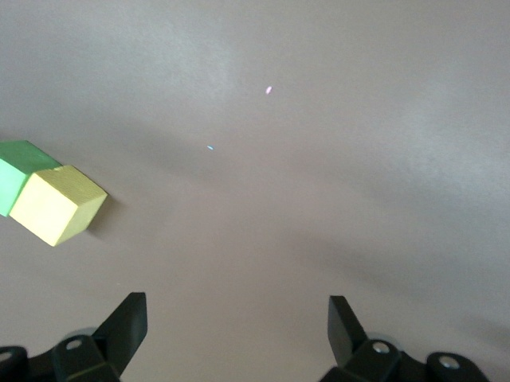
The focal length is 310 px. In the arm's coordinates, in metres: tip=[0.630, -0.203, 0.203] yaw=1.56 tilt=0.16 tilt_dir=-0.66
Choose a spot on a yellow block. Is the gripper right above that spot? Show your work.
Yellow block: at (58, 204)
Spot straight below the gripper: (266, 208)
Offset right in the image ≈ -0.221 m
Offset up in the image ≈ 0.018 m
Image right, in the arm's axes = (cos(yaw), sin(yaw)) = (cos(1.56), sin(1.56)) = (0.011, 1.000)
Image up, in the arm's axes = (-sin(yaw), cos(yaw)) = (-1.000, 0.011)
Move = offset right × image right + offset up × image up = -0.221 × (0.011, 1.000) + 0.018 × (-1.000, 0.011) = (-0.020, -0.221) m
New position = tip + move = (0.630, -0.203) + (-0.020, -0.221) = (0.610, -0.424) m
Distance to move = √((-0.020)² + (-0.221)²) = 0.222 m
Lined up (within 0.02 m)? 0.222 ≥ 0.02, so no
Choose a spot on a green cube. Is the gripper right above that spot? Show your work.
Green cube: at (17, 169)
Spot straight below the gripper: (266, 208)
Offset right in the image ≈ -0.263 m
Offset up in the image ≈ 0.056 m
Image right, in the arm's axes = (cos(yaw), sin(yaw)) = (cos(1.56), sin(1.56)) = (0.011, 1.000)
Image up, in the arm's axes = (-sin(yaw), cos(yaw)) = (-1.000, 0.011)
Move = offset right × image right + offset up × image up = -0.263 × (0.011, 1.000) + 0.056 × (-1.000, 0.011) = (-0.059, -0.262) m
New position = tip + move = (0.630, -0.203) + (-0.059, -0.262) = (0.571, -0.465) m
Distance to move = √((-0.059)² + (-0.262)²) = 0.269 m
Lined up (within 0.02 m)? 0.269 ≥ 0.02, so no
